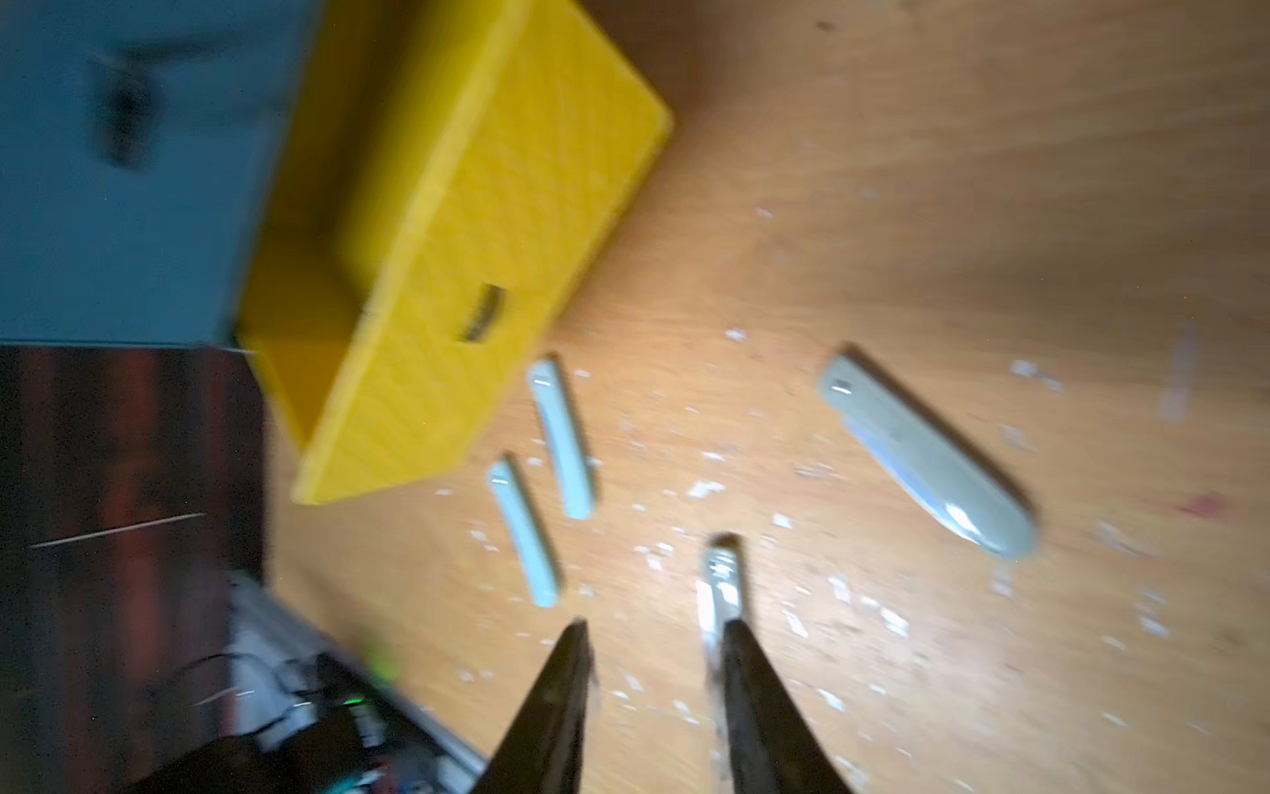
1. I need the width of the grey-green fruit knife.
2.6 centimetres
